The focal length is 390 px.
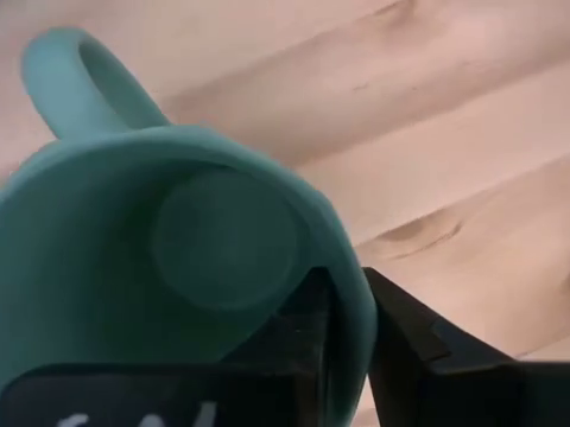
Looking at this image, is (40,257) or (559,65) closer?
(40,257)

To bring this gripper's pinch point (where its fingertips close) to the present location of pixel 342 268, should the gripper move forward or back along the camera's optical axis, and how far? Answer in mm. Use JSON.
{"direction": "back", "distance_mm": 25}

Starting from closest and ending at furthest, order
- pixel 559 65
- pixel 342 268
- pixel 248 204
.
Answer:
pixel 342 268
pixel 248 204
pixel 559 65

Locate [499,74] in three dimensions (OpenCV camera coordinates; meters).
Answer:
(0.095, -0.062, 0.165)

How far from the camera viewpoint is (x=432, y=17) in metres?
0.158

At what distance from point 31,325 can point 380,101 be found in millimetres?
144

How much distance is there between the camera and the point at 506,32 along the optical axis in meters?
0.161

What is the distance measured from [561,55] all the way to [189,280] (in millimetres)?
188

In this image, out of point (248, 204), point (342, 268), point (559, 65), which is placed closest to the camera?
point (342, 268)

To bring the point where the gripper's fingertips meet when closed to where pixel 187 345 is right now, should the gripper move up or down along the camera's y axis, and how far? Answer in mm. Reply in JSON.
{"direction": "down", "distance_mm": 27}

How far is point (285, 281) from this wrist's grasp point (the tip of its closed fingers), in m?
0.044

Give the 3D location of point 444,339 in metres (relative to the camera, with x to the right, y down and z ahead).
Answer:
(0.027, 0.022, 0.064)

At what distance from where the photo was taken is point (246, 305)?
15.0cm

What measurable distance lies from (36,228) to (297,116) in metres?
0.105

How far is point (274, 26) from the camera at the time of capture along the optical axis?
0.510 ft

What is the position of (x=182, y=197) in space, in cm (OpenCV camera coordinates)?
(-3.7, -0.6, 14.4)

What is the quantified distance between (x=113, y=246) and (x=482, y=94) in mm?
161

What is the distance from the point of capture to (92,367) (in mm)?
37

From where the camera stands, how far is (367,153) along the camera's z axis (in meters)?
0.168

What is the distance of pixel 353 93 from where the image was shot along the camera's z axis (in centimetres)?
16.3

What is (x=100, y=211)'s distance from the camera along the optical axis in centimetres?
11.2

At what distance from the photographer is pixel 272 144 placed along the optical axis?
165 mm

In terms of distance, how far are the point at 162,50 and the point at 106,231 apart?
0.078m

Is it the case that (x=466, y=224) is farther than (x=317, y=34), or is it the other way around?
(x=466, y=224)

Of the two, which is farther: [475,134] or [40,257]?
[475,134]

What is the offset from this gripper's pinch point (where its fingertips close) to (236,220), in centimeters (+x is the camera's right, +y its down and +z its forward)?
(-3.5, -1.6, 3.6)

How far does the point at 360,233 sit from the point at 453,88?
0.076 metres
